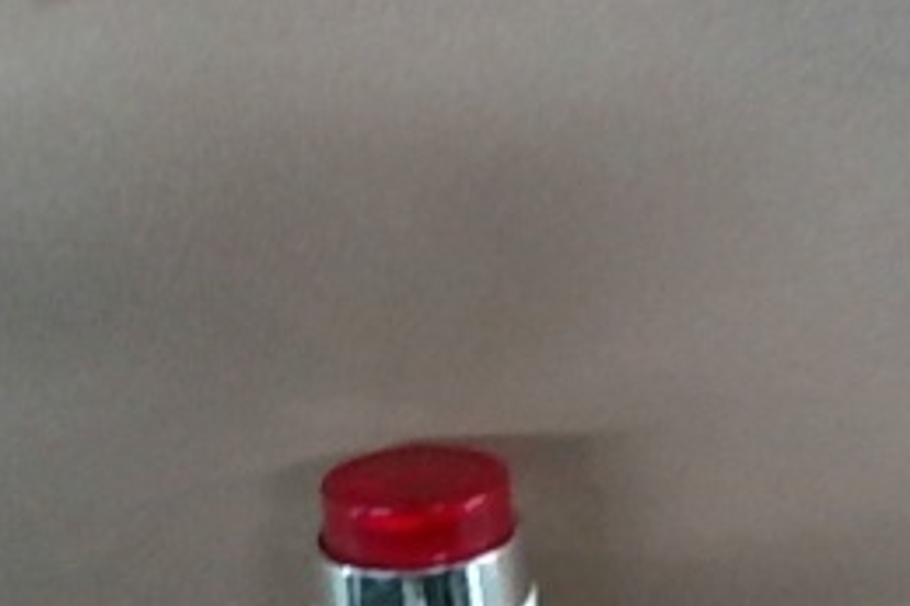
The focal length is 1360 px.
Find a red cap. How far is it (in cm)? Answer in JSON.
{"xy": [418, 506], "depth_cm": 15.7}
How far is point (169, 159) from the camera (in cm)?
16.8
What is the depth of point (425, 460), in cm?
17.0
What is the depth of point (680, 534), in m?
0.18
